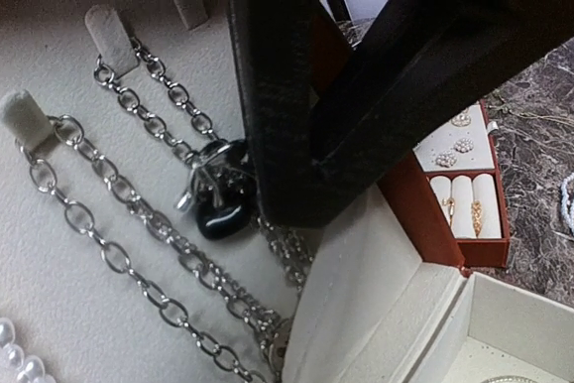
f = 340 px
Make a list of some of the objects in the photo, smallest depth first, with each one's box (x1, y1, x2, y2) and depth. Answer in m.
1. silver chain necklace: [93, 38, 312, 293]; 0.078 m
2. black heart pendant: [195, 194, 254, 240]; 0.079 m
3. brown jewelry box: [379, 137, 510, 268]; 0.113 m
4. gold ring: [471, 200, 483, 237]; 0.179 m
5. gold ring: [442, 197, 455, 226]; 0.191 m

